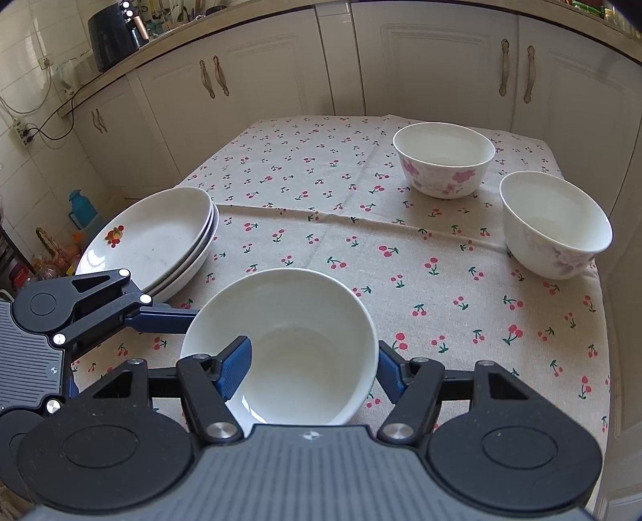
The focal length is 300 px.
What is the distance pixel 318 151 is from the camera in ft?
1.329

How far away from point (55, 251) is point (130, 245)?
4.523 feet

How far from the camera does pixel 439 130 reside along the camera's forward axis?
29.7 cm

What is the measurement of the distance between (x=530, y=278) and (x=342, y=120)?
1.349 feet

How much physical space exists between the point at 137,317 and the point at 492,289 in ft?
0.812

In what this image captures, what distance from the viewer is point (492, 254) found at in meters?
0.225

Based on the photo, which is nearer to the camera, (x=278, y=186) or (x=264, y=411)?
(x=264, y=411)

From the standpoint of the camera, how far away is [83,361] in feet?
0.767

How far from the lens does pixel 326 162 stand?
37.8 centimetres

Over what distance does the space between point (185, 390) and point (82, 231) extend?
170.1cm

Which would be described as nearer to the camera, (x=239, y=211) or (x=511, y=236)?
(x=511, y=236)

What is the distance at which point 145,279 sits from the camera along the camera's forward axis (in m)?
0.271

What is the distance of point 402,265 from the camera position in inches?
9.44

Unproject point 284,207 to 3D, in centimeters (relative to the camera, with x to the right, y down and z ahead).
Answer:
(-2.9, -7.5, 32.7)

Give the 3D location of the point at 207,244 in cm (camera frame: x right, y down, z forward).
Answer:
(-9.3, -2.8, 25.9)

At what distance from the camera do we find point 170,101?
0.863 m

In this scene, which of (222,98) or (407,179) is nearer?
(407,179)

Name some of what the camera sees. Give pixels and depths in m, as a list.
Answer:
- tablecloth [321,225]: 0.290 m
- stacked plates [157,237]: 0.316 m
